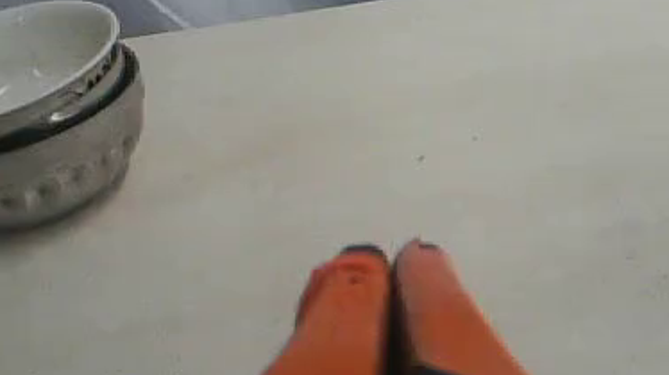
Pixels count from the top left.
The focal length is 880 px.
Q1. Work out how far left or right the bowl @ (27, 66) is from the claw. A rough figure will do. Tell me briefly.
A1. Best guess: 207 mm left.

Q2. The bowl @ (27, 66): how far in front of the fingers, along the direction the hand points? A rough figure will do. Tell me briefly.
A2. Approx. 382 mm.

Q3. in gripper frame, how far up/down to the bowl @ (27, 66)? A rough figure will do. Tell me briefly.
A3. It's 106 mm down.

